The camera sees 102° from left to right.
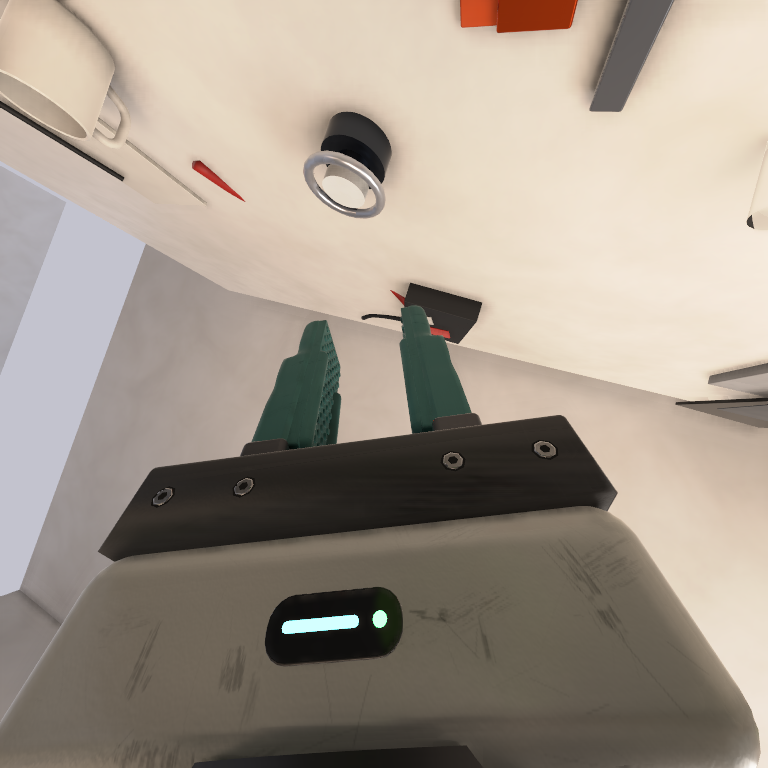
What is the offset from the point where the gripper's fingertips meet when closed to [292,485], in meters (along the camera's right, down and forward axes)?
(-0.011, 0.042, -0.089)

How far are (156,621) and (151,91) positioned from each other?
61.2 centimetres

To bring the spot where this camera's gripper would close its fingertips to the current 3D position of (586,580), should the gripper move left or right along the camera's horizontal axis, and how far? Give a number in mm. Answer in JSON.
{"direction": "right", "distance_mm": 35}

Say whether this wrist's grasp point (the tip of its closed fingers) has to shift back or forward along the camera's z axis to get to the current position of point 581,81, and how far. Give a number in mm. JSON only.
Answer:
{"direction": "forward", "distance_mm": 98}

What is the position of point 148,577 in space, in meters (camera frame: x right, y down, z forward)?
(-0.039, 0.032, 0.052)

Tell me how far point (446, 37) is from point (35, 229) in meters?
5.000

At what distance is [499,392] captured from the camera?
1.245m

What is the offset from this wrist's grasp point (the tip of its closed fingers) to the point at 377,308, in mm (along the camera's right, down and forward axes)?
(-15, -236, 907)

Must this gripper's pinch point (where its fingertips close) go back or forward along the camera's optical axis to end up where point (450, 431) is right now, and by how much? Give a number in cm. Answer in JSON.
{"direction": "back", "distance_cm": 8.4}

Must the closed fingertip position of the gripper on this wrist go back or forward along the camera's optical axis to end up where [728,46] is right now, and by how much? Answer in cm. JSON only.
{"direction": "forward", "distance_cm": 5.4}

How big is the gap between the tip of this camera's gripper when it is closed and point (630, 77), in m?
0.280

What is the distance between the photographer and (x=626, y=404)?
44.23 inches

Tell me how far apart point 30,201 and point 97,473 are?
343.4 centimetres

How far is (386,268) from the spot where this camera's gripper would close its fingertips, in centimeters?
61.6

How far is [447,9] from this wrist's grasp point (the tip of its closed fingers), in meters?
0.275

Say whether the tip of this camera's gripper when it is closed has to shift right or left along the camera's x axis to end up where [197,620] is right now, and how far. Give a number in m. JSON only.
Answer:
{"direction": "left", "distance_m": 0.020}

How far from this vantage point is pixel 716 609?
983mm

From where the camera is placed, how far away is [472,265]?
0.584 metres

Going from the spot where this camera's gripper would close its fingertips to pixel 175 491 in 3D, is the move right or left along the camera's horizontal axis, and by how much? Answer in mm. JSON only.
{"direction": "left", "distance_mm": 37}

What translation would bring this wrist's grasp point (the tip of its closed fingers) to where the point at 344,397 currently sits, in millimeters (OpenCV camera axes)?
(-174, 84, 1271)
